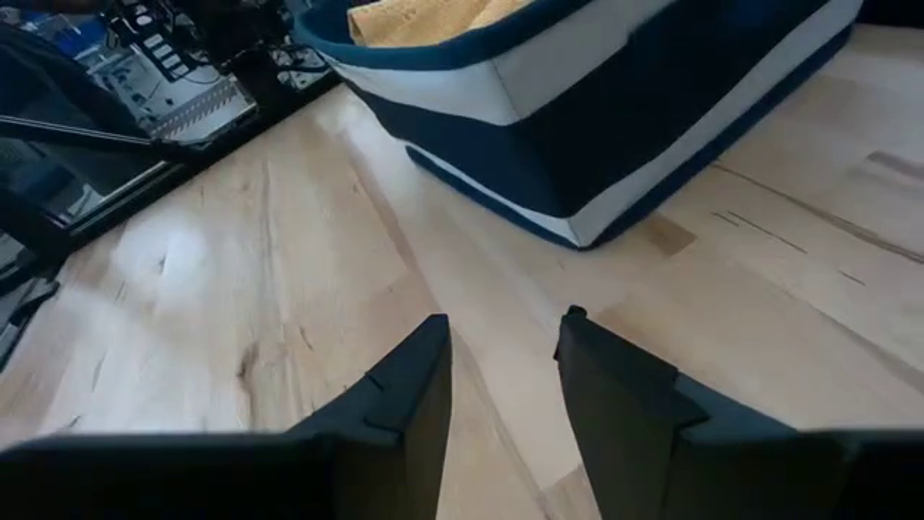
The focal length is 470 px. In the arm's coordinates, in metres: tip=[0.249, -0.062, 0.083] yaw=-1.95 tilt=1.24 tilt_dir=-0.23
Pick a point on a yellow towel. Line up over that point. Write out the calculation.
Yellow towel: pixel (390, 22)
Spot straight below the gripper: (598, 504)
Error right in the image ≈ -0.056 m
Error up in the image ≈ 0.280 m
Image right, in the arm's axes = (cos(yaw), sin(yaw)) = (cos(-1.95), sin(-1.95)) = (-0.370, -0.929)
Image up, in the arm's axes = (-sin(yaw), cos(yaw)) = (0.929, -0.370)
Move = error right × image right + error up × image up = -0.056 × (-0.370, -0.929) + 0.280 × (0.929, -0.370) = (0.281, -0.052) m
Goal = tip + move = (0.249, -0.062) + (0.281, -0.052) = (0.530, -0.114) m
Length of the move = √(0.281² + (-0.052)²) = 0.286 m
Lined up before moving (within 0.02 m)? 0.286 ≥ 0.02, so no
